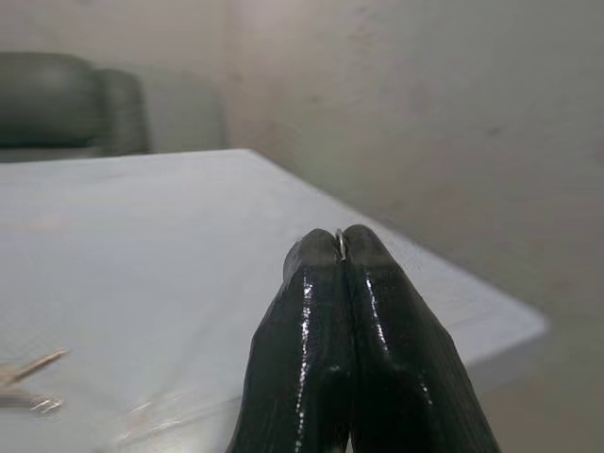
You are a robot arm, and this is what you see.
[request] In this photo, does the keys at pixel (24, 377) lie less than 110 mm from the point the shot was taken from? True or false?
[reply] false
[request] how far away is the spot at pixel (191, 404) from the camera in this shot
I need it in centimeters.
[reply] It's about 24.3 cm away.
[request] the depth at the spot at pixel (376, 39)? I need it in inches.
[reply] Approximately 32.1 in.
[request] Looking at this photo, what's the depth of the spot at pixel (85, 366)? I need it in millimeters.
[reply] The spot at pixel (85, 366) sits about 275 mm away.
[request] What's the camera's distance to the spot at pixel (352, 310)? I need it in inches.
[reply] Depth: 2.7 in.
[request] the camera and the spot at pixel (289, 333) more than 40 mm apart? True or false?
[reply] true
